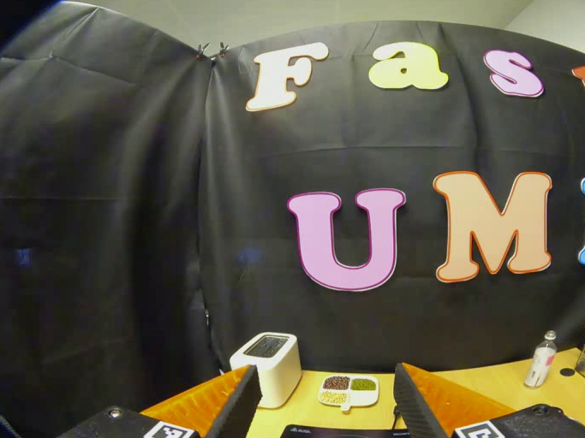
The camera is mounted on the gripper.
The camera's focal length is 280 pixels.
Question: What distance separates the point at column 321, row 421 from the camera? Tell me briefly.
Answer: 46.5 centimetres or so.

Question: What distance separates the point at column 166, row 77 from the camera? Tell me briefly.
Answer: 77.7 centimetres or so.

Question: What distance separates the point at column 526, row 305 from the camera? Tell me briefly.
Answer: 51.0 centimetres or so.

